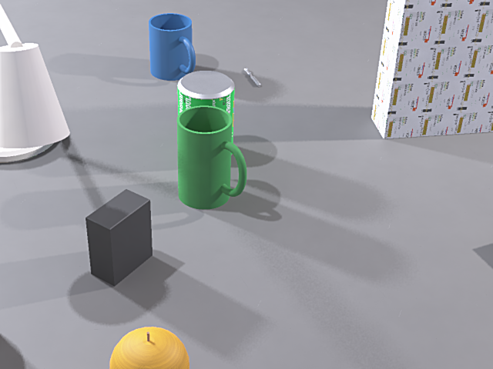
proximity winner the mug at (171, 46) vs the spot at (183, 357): the spot at (183, 357)
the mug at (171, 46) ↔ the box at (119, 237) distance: 47.2 cm
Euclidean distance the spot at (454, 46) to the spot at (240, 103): 32.8 cm
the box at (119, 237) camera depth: 86.9 cm
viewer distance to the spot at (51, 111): 78.4 cm
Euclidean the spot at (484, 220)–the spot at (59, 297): 52.4 cm
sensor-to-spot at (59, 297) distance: 87.9 cm
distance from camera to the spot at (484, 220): 101.8 cm
